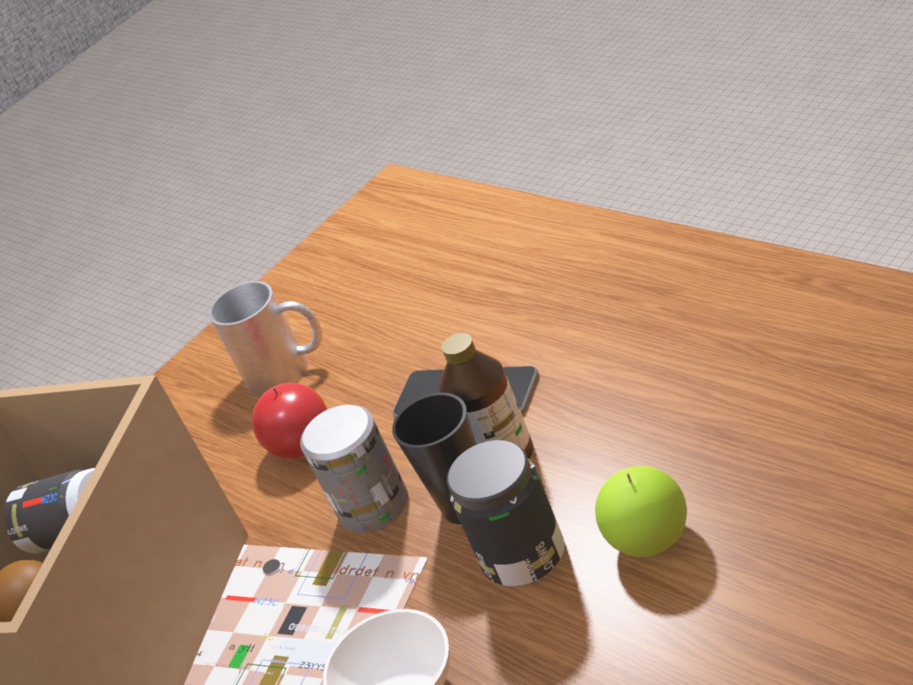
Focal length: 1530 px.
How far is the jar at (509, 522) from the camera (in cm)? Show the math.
Real size ≈ 13.1 cm
Edge pixels: (476, 445), (534, 580)
Size in the image = √((534 − 476)² + (580 − 445)²) = 147 px
Depth = focal length × real size ÷ size in the image = 1530 × 13.1 ÷ 147 = 136.3 cm
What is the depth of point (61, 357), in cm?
348.8
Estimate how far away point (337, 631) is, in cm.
140.3
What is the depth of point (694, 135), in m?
3.353
